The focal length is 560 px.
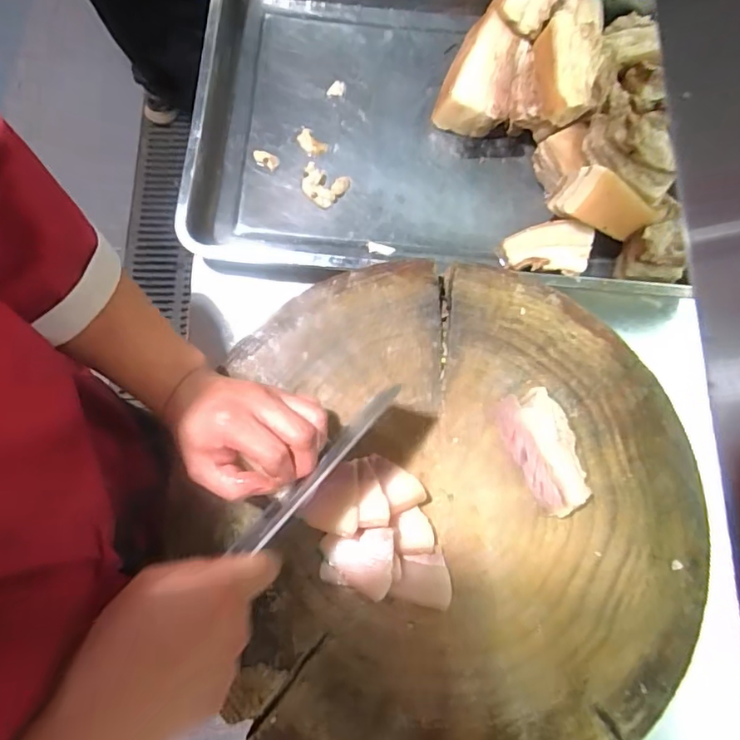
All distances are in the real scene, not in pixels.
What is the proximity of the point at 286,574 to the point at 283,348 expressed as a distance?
0.641ft

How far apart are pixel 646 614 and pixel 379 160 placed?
0.540m

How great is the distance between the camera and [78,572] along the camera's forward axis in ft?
1.028

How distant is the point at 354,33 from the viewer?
2.264 feet

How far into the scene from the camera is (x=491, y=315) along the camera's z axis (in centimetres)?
52.0

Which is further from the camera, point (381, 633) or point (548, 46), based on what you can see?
point (548, 46)

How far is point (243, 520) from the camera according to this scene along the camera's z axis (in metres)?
0.471

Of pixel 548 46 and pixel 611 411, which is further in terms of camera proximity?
pixel 548 46

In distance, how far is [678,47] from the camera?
4.655 ft

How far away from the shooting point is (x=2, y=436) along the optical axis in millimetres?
295

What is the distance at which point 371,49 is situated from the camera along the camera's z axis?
2.263 feet

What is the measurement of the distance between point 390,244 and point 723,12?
1.264 meters

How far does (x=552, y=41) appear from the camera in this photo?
57.2 cm

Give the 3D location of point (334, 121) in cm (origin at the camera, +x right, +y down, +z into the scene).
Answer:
(-4.2, -29.7, 66.4)

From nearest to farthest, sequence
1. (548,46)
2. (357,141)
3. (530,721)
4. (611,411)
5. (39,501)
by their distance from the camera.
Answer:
(39,501) → (530,721) → (611,411) → (548,46) → (357,141)

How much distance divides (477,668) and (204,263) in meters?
0.479

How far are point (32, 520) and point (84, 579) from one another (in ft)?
0.149

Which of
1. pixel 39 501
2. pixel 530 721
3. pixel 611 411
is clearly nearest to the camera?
pixel 39 501

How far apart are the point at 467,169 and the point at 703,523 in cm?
44.9

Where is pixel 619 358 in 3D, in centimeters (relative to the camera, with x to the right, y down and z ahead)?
(23.0, -1.0, 51.3)

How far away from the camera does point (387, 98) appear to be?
67.0 cm

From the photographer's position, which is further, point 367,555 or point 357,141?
point 357,141

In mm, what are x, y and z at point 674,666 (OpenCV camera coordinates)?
(248, 241, 452)
